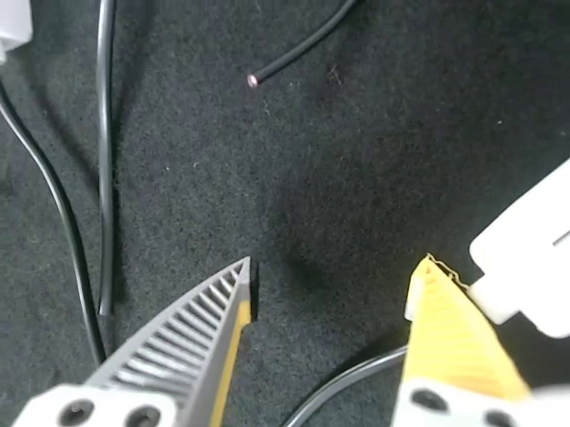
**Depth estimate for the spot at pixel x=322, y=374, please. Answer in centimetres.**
13.9 cm

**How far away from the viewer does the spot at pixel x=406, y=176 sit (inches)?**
5.0 in

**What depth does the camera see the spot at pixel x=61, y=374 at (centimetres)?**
17.5 cm

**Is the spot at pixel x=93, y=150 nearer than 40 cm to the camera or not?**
yes

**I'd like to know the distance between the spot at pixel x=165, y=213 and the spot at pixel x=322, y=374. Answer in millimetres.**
82 mm

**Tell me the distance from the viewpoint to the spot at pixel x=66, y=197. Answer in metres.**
0.167 m

